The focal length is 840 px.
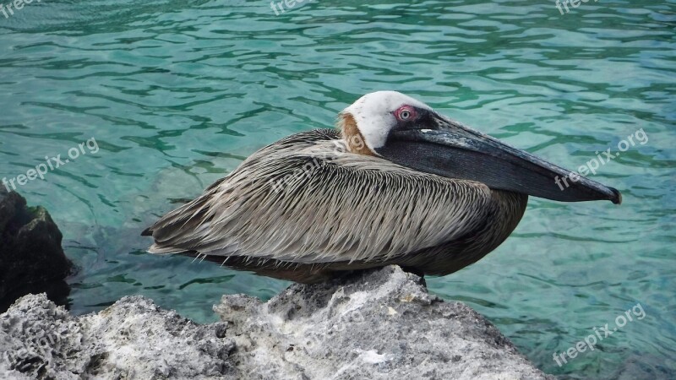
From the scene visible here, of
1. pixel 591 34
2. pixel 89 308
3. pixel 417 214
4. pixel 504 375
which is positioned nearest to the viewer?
pixel 504 375

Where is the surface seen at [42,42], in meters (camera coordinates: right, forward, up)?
(-3.35, 9.57, 1.67)

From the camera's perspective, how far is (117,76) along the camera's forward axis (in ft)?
28.1

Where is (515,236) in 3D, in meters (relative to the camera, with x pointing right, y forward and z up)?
(1.26, 5.97, -0.33)

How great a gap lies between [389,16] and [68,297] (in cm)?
592

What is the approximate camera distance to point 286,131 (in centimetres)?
734

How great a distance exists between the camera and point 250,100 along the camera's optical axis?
799cm

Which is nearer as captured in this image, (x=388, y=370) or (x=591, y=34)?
(x=388, y=370)

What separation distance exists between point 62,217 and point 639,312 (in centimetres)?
409

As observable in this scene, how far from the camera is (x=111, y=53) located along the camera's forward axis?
9133 mm

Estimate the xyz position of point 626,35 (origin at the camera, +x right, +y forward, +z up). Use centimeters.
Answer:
(311, 910, 167)

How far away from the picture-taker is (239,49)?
9.15 metres

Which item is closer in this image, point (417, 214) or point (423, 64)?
point (417, 214)

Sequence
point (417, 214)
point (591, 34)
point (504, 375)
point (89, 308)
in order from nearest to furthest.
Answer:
1. point (504, 375)
2. point (417, 214)
3. point (89, 308)
4. point (591, 34)

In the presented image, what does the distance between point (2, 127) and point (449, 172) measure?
198 inches

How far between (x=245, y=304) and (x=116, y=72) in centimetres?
570

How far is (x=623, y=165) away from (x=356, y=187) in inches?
145

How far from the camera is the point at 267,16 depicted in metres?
10.2

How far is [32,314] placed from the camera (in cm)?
310

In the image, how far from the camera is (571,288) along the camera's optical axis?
541cm

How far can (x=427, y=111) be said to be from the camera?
4199 mm

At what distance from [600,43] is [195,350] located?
23.3 feet

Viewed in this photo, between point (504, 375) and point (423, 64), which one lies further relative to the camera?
point (423, 64)
